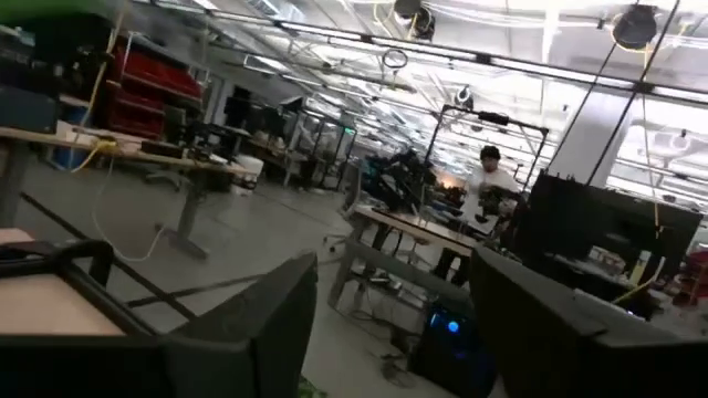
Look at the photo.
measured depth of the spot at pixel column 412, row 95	5170 mm
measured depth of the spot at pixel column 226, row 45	5259 mm
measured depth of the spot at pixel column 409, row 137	5285 mm
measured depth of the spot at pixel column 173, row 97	4740 mm
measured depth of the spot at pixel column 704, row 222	2260 mm
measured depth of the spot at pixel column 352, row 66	5303 mm
